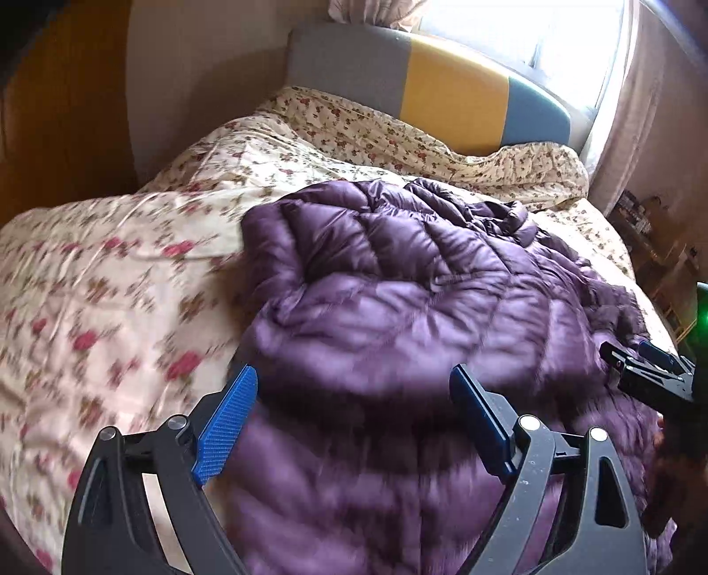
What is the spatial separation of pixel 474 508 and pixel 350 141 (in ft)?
2.82

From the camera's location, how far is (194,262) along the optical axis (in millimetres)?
197

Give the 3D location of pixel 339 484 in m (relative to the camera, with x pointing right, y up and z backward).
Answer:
(-0.007, -0.085, -0.100)

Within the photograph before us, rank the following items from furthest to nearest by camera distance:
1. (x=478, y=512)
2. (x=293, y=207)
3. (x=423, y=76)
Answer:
1. (x=423, y=76)
2. (x=293, y=207)
3. (x=478, y=512)

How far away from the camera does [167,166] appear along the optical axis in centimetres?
49.8

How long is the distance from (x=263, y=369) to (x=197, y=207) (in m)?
0.19

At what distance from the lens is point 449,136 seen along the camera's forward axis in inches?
29.04

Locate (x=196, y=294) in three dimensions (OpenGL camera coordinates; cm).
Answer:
(-11.8, 0.0, -18.0)

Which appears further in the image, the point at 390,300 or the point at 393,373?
the point at 390,300

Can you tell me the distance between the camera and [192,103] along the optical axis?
86.3 cm

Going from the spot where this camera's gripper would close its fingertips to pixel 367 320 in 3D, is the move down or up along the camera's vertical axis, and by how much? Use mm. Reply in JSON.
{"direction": "up", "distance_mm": 21}

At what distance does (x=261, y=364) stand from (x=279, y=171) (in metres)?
0.40

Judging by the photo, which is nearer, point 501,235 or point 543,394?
point 543,394

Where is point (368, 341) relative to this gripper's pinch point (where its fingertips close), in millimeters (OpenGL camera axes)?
(7, 11, -5)

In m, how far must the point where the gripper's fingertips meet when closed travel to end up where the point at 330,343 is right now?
0.02

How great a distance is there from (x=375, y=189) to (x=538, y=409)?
0.23 metres

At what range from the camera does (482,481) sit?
0.332 ft

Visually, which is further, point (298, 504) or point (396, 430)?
point (396, 430)

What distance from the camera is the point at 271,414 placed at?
115mm

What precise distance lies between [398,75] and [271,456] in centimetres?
93.4

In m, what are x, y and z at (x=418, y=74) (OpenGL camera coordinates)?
(0.203, 0.690, -0.626)

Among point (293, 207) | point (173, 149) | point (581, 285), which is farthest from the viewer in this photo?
point (173, 149)

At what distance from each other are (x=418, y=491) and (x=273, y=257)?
15.7cm

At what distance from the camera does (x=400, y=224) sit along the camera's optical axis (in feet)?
0.65

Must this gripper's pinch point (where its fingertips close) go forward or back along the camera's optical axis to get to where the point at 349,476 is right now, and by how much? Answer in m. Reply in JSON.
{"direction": "back", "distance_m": 0.027}

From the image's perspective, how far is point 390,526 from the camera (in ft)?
0.29

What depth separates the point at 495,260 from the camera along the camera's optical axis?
0.19 m
